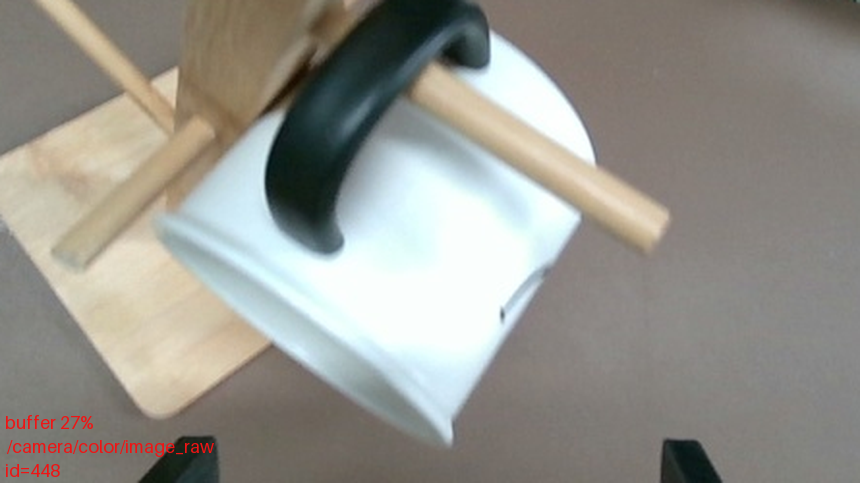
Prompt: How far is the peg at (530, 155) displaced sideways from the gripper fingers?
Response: Right 1.9 cm.

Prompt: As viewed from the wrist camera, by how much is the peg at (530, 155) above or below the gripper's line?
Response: Up 7.2 cm.

